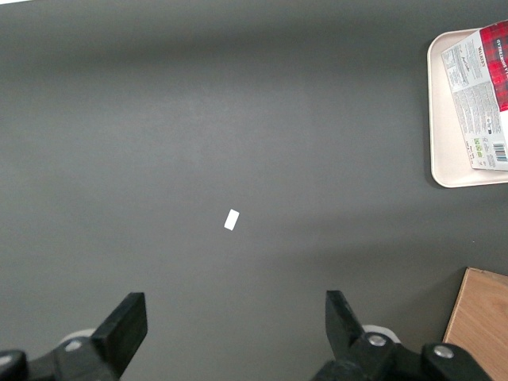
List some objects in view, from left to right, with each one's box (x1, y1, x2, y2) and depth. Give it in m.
1. white paper piece: [225, 210, 239, 230], 0.565 m
2. white tray: [428, 29, 508, 188], 0.536 m
3. red and white box: [441, 21, 508, 171], 0.452 m

